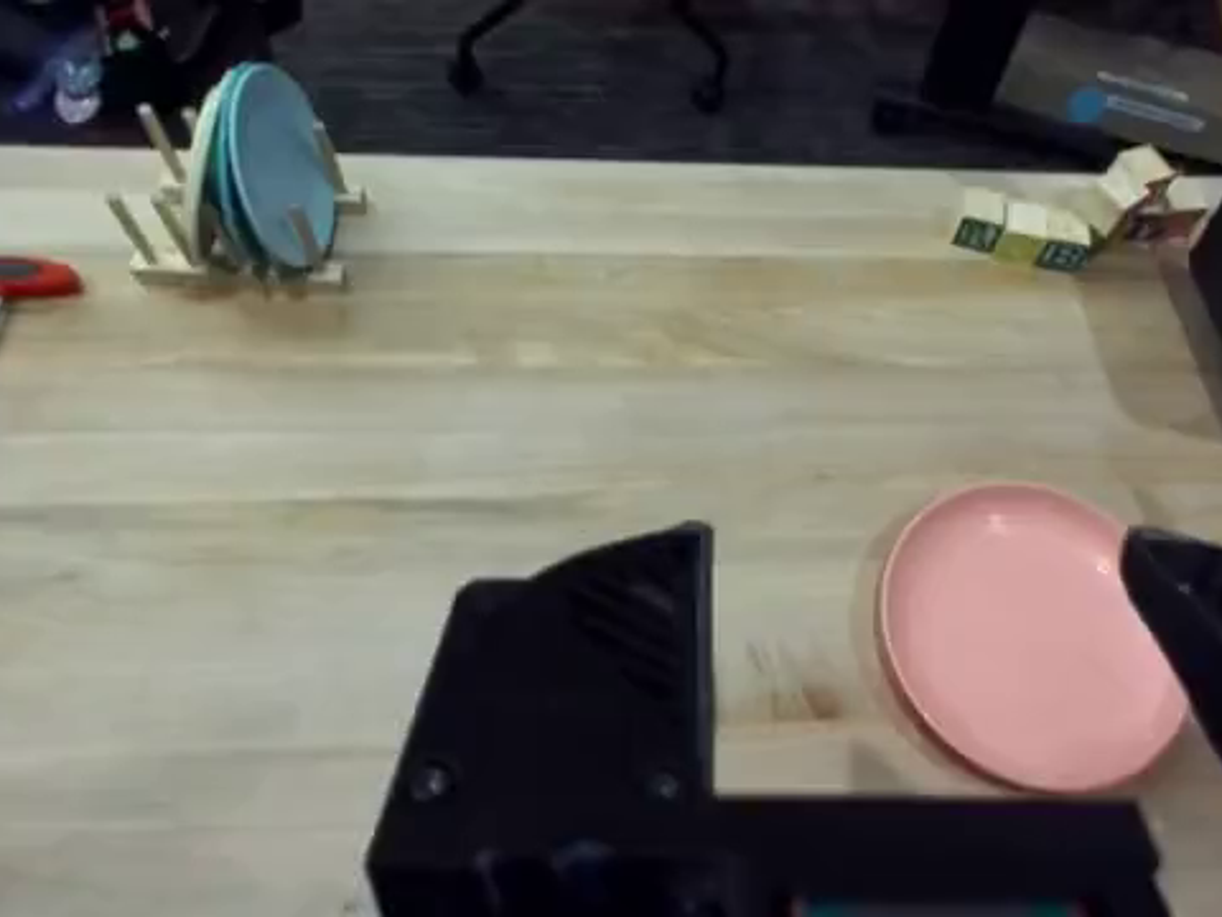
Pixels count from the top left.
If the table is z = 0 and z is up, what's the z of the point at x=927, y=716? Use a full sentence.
The point at x=927, y=716 is 1.6cm above the table.

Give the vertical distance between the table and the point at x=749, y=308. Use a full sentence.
Relative to the table, the height of the point at x=749, y=308 is 0.0cm.

